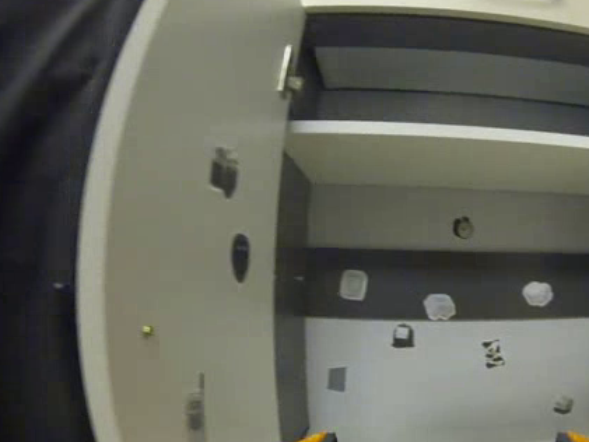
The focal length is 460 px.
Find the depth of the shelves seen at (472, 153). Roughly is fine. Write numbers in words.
Forty-six centimetres.

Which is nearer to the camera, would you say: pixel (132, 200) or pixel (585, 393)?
Pixel (132, 200).

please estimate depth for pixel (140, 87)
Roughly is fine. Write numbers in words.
Eighteen centimetres.

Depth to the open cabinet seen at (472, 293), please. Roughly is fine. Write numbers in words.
Sixty centimetres.

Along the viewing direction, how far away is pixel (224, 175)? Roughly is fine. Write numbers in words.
Twenty-nine centimetres.

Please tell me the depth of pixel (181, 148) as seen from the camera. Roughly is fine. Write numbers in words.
Twenty-three centimetres.

